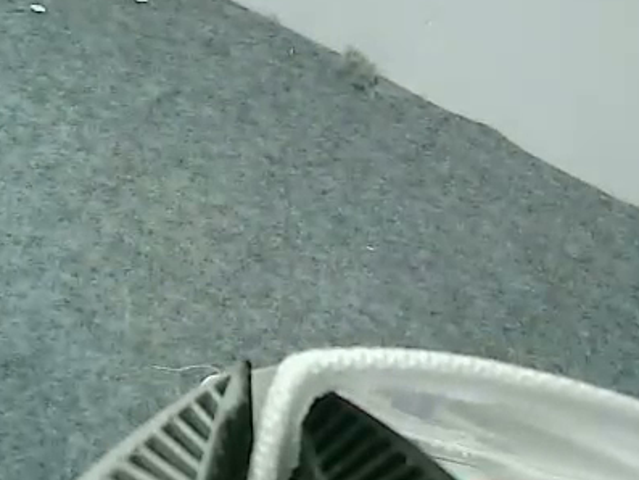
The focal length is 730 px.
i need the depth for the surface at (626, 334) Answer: 0.352 m or so.
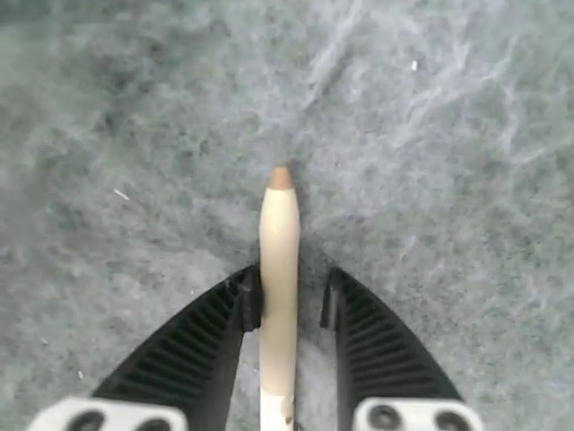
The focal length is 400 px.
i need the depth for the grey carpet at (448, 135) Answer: 0.115 m or so.
